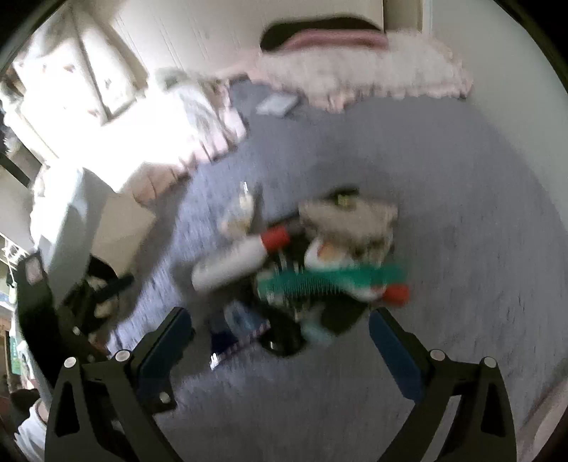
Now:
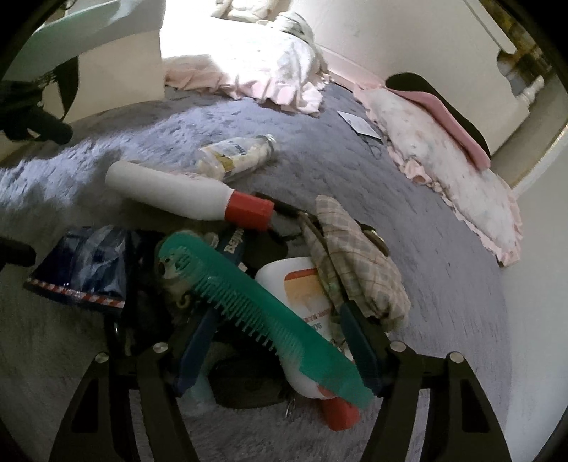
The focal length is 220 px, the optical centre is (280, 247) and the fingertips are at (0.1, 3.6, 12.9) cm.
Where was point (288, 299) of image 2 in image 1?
[327, 263]
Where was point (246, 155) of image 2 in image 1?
[245, 209]
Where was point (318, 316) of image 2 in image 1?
[344, 259]
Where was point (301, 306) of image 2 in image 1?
[334, 262]
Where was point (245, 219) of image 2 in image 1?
[278, 246]
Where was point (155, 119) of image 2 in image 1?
[169, 231]
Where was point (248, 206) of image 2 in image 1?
[274, 239]
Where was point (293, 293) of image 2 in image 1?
[326, 258]
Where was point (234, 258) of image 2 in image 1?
[289, 266]
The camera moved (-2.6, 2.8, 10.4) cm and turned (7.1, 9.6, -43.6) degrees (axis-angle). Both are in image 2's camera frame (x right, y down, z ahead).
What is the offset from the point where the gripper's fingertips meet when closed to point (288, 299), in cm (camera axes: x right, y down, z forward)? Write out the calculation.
Same point in image 1: (327, 263)
Lens distortion: small
Without the rotation = (327, 263) rotated by (-7.1, -9.6, 43.6) degrees = (259, 303)
Disparity in x = 259 − 288 = -29 px
Pixels from centre = 259 − 280 = -21 px
Depth = (focal length × move right − pixels from centre × move ahead) / disparity = (220 × (-2.6) − (-21) × 10.4) / (-29) = (-572 − (-218.4)) / (-29) = -353.6 / (-29) = 12.2 cm
Right of the camera = (x − centre x) × depth / focal length = (288 − 280) × 12.2 / 220 = 0.4 cm
Down from the camera = (y − centre y) × depth / focal length = (299 − 247) × 12.2 / 220 = 2.9 cm
Offset = (right, down, depth) − fingertips = (0.4, 2.9, 12.2) − (0.1, 3.6, 12.9) = (0.3, -0.7, -0.7) cm
Between the fingers? yes
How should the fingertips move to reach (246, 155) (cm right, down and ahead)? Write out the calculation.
Same point in image 1: (245, 209)
Lens distortion: too large to triangulate
Depth ≈ 17.9 cm
Right of the camera ≈ -2.9 cm
Down from the camera ≈ -8.1 cm
Offset = (right, down, depth) − fingertips = (-2.9, -8.1, 17.9) − (0.1, 3.6, 12.9) = (-3.0, -11.7, 5.0) cm
Between the fingers? no
